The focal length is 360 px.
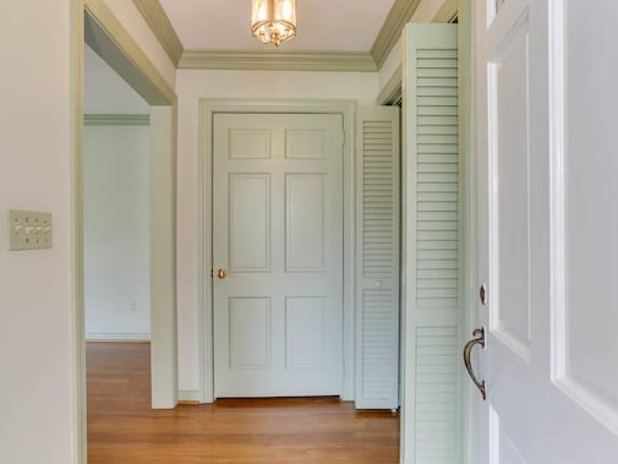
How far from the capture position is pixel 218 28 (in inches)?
90.3

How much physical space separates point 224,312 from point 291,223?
827 millimetres

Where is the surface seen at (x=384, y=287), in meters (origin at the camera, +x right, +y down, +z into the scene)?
(0.53, 0.39, 2.59)

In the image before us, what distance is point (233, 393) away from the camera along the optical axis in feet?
8.74

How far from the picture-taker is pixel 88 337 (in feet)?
13.2

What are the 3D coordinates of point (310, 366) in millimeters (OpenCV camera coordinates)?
(4, 1013, 2724)

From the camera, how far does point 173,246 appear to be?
8.28 ft

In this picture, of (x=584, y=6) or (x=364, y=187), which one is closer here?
(x=584, y=6)

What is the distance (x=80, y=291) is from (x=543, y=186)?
1.49 m

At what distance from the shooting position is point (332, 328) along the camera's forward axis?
2.73m

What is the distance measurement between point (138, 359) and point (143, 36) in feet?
9.34

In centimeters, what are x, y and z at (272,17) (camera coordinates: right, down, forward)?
(-16, -89, 152)

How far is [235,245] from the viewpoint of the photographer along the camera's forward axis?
8.77 ft

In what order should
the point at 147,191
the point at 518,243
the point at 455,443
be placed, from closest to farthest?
1. the point at 518,243
2. the point at 455,443
3. the point at 147,191

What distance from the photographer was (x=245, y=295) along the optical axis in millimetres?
2677

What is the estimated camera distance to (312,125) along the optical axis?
2.70m

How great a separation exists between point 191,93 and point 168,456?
235 cm

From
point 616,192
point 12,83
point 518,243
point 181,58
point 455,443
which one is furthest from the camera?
point 181,58

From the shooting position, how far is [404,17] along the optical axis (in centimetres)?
212

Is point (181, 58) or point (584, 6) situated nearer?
point (584, 6)

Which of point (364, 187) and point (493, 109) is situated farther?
point (364, 187)

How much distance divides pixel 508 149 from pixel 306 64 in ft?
7.05

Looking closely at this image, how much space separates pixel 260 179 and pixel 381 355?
5.02ft
